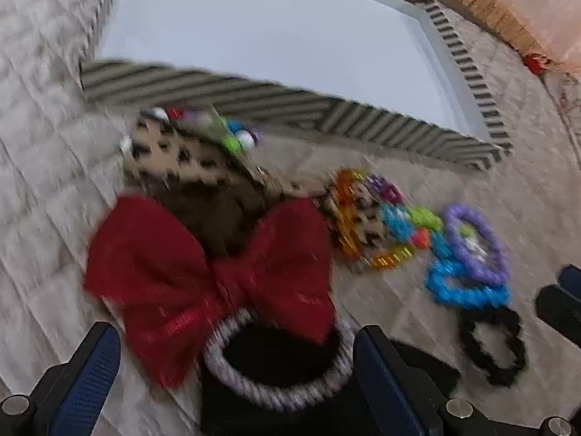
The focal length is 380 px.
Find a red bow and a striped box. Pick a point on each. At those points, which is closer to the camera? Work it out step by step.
Red bow: pixel (148, 264), depth ≈ 15.2 cm
Striped box: pixel (114, 81), depth ≈ 19.4 cm
Compare the depths: 15.2 < 19.4
Answer: red bow
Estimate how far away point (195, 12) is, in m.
0.261
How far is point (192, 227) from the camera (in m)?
0.169
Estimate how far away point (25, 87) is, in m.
0.204
